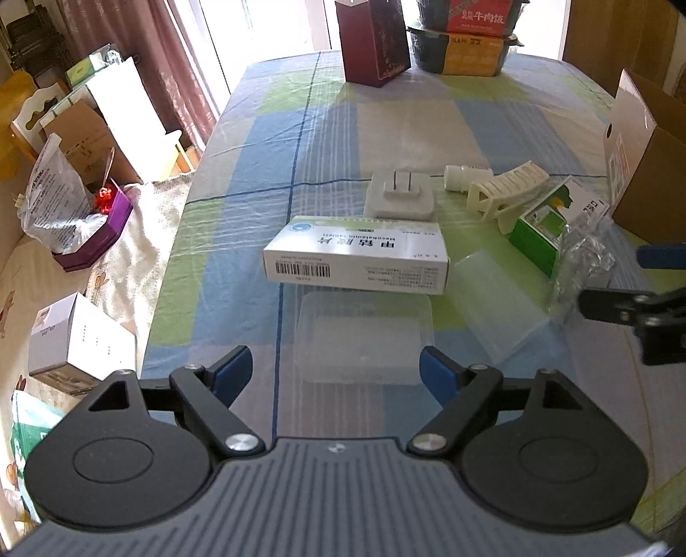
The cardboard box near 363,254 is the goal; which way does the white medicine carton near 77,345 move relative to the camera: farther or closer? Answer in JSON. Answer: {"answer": "closer"}
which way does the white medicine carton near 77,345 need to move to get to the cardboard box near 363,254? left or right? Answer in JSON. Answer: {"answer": "right"}
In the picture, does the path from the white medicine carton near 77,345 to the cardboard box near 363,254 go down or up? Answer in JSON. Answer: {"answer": "up"}
